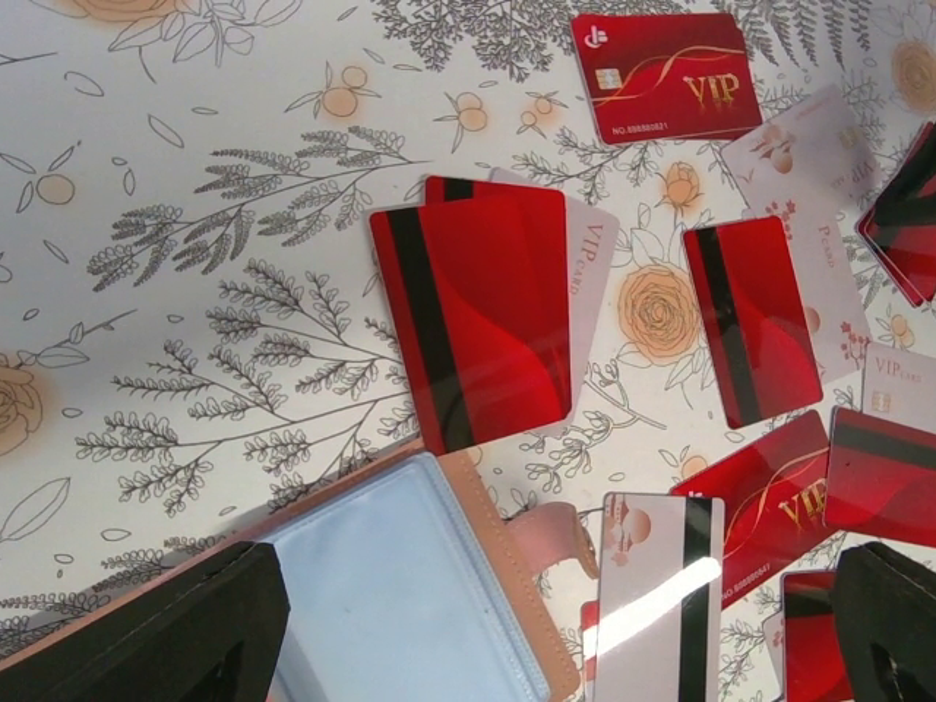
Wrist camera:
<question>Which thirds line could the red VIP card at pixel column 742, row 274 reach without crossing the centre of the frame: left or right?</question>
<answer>right</answer>
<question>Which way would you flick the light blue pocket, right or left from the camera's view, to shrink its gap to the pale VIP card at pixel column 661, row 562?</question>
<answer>right</answer>
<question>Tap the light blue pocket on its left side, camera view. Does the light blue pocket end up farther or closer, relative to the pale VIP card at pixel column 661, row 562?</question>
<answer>closer</answer>
